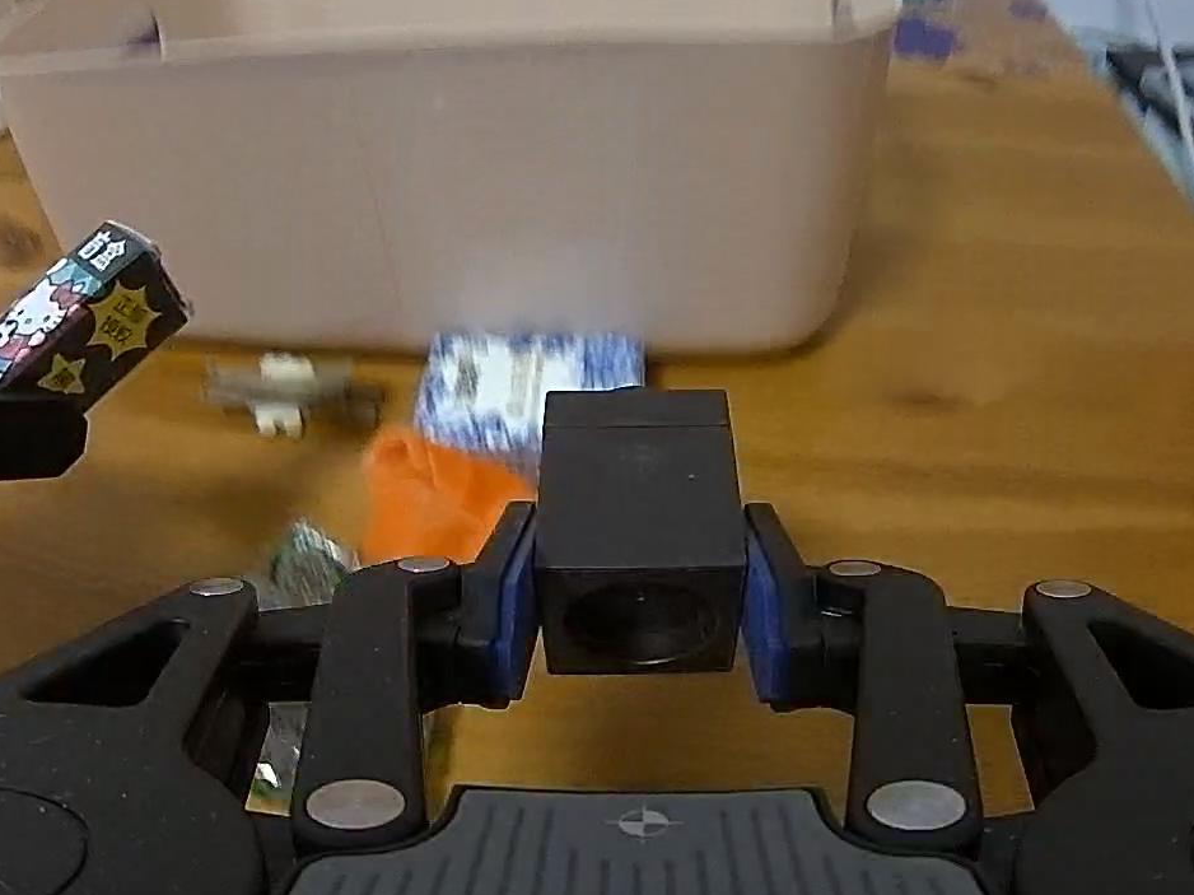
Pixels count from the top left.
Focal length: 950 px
1. If a robot planned a grasp for the black cube at 639,511 assuming it was the size of the bin at 446,205, would it overestimate or underestimate the object's width?
overestimate
2. Which would leave more of the scene visible when the robot holds it up to its camera, the black cube at 639,511 or the bin at 446,205?
the black cube
